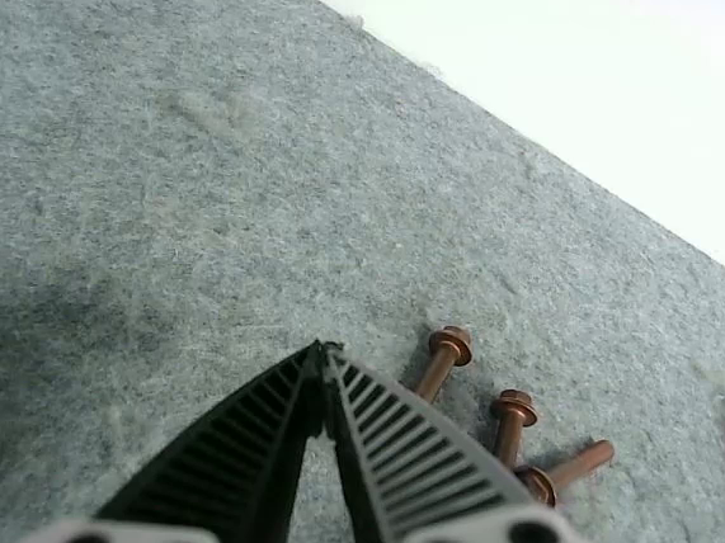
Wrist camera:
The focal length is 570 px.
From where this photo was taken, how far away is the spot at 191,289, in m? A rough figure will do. Approx. 0.22 meters
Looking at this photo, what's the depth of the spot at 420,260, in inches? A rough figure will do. Approx. 12 inches
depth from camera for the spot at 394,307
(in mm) Approx. 269 millimeters
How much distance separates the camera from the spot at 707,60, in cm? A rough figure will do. Approx. 40 centimeters
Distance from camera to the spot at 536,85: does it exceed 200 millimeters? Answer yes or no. Yes
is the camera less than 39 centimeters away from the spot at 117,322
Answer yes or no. Yes
